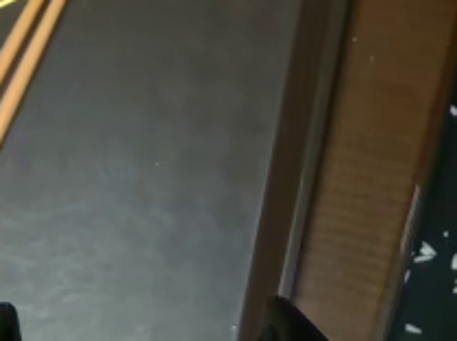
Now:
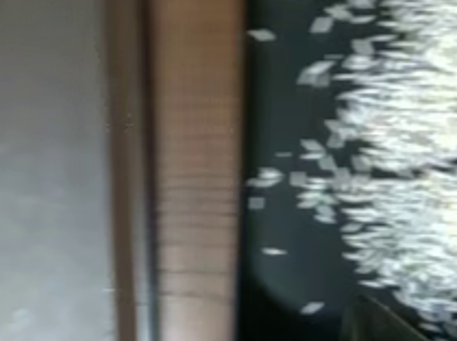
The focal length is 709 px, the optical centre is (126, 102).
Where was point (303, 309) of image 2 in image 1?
out of view
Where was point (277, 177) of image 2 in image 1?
[431, 254]
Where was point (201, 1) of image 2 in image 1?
[396, 62]
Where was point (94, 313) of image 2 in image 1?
out of view
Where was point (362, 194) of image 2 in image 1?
out of view
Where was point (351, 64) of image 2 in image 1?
out of view
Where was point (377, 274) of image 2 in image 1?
out of view
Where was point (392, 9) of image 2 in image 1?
out of view
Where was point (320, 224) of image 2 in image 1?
out of view
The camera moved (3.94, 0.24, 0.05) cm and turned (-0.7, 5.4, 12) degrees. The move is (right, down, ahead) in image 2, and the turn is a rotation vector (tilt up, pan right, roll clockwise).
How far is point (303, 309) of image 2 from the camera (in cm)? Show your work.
Match in image 1: out of view, so can't triangulate
Depth ~ 27.1 cm
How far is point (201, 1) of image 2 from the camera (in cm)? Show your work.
Match in image 1: (396, 62)
Lens distortion: small
With the camera's turn undone = (396, 62) rotated by (0.7, -5.4, -12) degrees = (308, 8)
Disparity in x = 308 - 201 = 107 px
Pixels from centre = 308 - 126 = 182 px
Depth = (focal length * move right - pixels from centre * move ahead) / disparity = (709 * 3.94 - 182 * 0.05) / 107 = (2793.46 - 9.1) / 107 = 2784.36 / 107 = 26.0 cm
